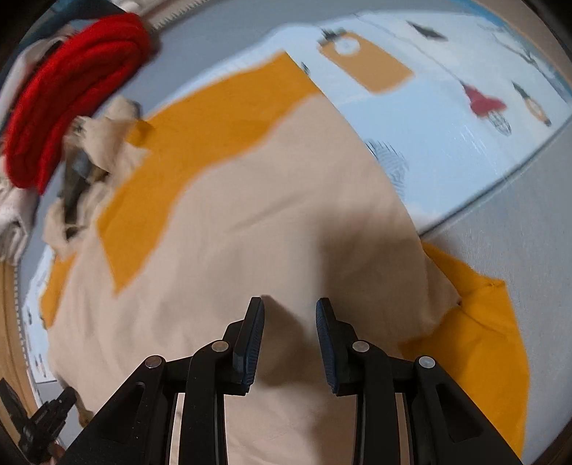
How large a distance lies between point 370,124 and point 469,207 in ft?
0.330

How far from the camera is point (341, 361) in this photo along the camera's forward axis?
0.223ft

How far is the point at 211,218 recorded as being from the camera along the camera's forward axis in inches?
5.31

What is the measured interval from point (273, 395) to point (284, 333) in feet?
0.140

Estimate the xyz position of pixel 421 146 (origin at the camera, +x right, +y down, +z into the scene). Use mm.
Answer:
(105, -68, 143)

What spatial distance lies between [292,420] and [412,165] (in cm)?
19.0

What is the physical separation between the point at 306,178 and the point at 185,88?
0.846ft

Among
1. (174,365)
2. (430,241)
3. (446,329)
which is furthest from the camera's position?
(430,241)

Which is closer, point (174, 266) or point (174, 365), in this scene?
point (174, 365)

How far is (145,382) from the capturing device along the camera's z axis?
0.050 metres

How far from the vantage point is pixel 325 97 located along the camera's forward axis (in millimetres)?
141

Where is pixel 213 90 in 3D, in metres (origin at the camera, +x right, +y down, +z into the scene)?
(-0.079, -0.155, 0.201)

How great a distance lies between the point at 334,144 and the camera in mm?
132

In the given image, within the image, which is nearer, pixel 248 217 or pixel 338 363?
pixel 338 363

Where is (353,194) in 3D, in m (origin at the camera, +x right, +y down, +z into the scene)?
(0.038, -0.021, 0.120)

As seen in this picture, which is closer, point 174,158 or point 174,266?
point 174,266

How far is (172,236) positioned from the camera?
145 millimetres

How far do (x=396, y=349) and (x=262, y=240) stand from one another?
0.098 m

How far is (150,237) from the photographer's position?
153 millimetres

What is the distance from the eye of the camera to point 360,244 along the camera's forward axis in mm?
114

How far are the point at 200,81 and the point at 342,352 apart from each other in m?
0.329

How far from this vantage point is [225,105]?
0.608 ft

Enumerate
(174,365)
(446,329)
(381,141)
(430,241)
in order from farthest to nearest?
(381,141) → (430,241) → (446,329) → (174,365)
